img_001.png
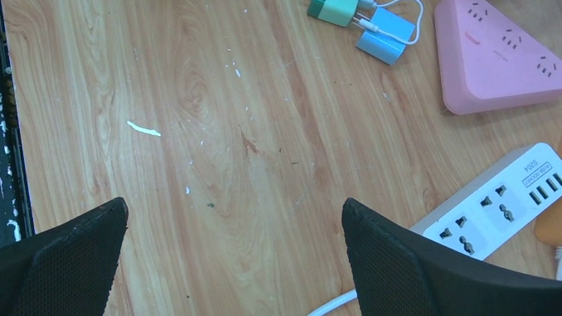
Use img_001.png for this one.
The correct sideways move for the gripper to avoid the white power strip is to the left.
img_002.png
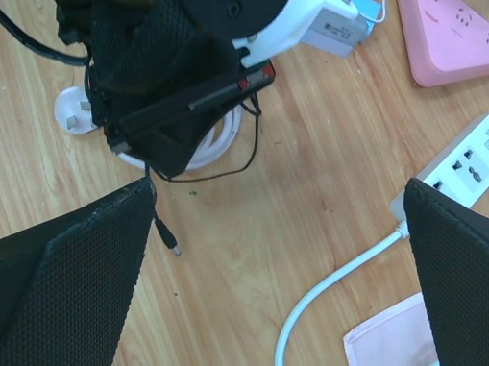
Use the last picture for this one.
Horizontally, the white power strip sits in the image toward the right.
